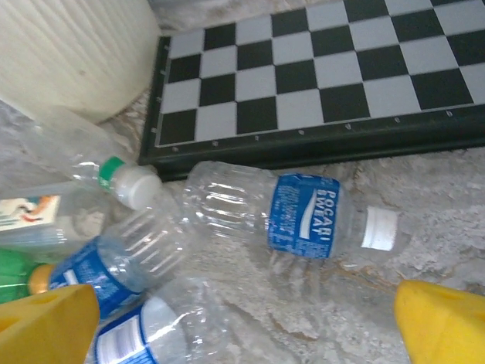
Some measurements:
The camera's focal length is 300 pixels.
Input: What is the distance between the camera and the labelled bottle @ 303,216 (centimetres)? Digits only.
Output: 21.0
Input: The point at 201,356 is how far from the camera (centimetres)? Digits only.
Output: 24.2
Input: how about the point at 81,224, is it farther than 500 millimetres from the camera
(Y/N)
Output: N
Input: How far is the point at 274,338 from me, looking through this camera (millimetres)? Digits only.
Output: 236
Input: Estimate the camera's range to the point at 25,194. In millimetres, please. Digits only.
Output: 281
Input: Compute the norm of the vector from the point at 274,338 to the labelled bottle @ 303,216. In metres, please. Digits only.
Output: 0.104
